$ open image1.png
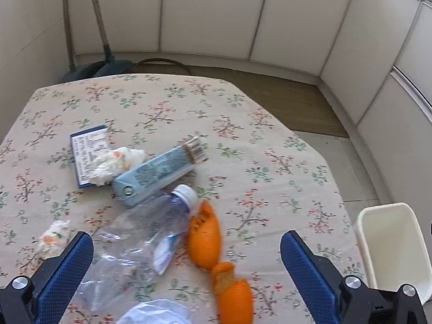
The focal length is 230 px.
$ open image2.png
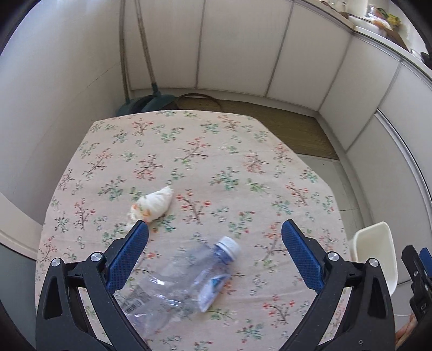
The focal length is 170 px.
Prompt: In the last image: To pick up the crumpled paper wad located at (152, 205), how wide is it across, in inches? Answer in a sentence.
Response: The breadth of the crumpled paper wad located at (152, 205) is about 1.6 inches.

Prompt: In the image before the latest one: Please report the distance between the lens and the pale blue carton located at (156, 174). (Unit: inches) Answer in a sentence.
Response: Relative to the camera, the pale blue carton located at (156, 174) sits at a depth of 10.5 inches.

